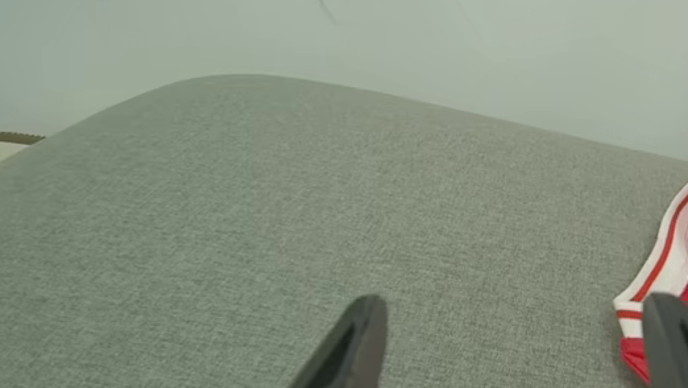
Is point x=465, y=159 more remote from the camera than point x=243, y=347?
Yes.
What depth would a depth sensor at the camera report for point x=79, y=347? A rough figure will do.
25 cm.
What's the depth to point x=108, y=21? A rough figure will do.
72 cm.
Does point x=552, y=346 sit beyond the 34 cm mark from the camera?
No.
